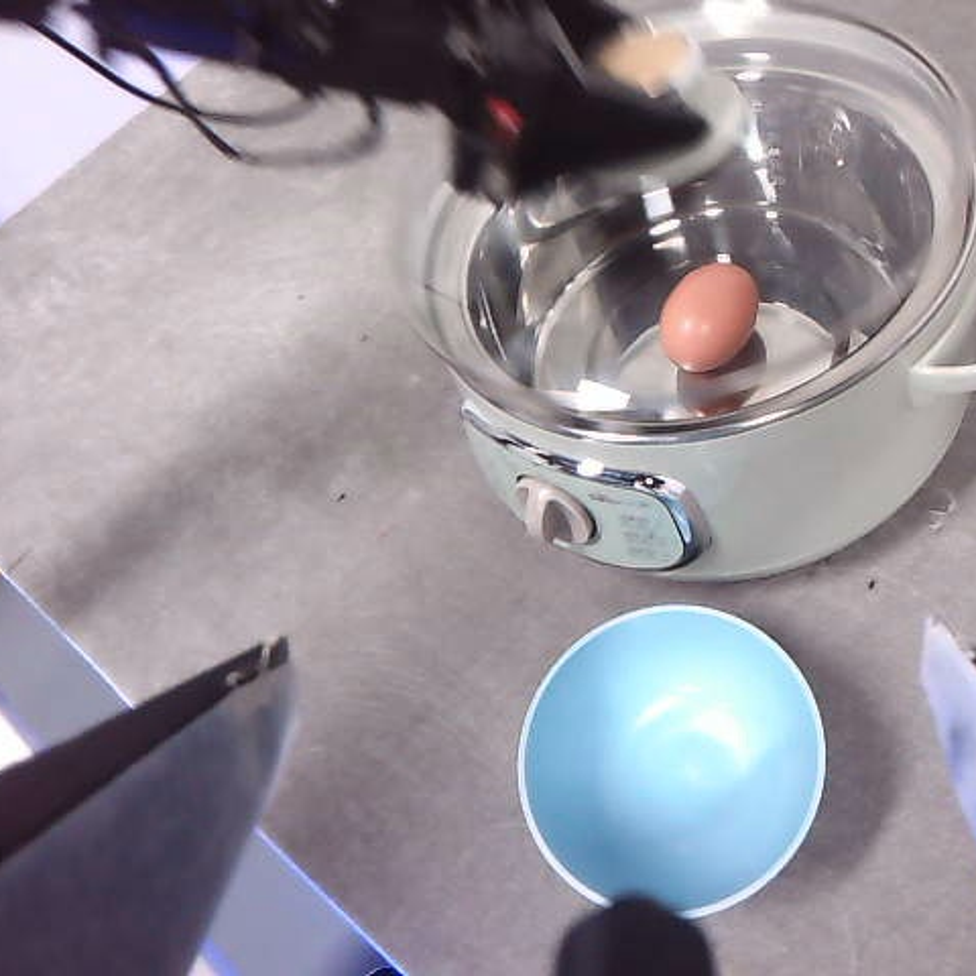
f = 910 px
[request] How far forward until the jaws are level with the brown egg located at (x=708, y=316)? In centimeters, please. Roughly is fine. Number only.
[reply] 31
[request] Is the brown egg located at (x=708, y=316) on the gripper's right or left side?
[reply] right
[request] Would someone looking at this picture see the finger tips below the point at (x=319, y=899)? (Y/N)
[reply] N
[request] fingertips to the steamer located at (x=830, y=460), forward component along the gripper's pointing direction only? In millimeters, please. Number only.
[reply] 219
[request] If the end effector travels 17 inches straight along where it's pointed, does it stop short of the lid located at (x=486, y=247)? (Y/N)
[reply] N
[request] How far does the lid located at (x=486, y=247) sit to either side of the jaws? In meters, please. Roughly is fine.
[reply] left 0.06
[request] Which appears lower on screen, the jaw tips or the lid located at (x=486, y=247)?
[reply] the jaw tips
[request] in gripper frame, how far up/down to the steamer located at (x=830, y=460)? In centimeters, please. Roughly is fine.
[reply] down 5
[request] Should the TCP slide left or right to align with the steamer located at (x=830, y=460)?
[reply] right
